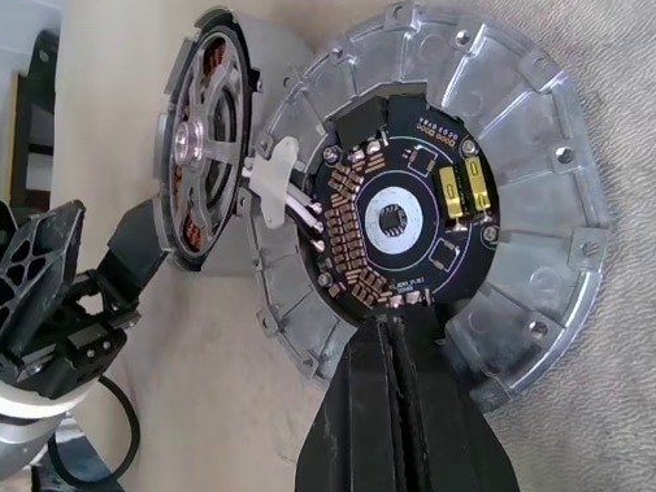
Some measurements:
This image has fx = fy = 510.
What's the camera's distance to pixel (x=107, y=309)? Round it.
Roughly 26 centimeters.
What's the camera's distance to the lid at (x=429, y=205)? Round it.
Roughly 12 centimeters.
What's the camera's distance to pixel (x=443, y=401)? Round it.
Roughly 7 centimeters.
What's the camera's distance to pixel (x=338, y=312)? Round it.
Roughly 13 centimeters.
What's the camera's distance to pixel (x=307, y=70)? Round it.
Roughly 13 centimeters.
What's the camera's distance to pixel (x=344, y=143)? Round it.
Roughly 13 centimeters.
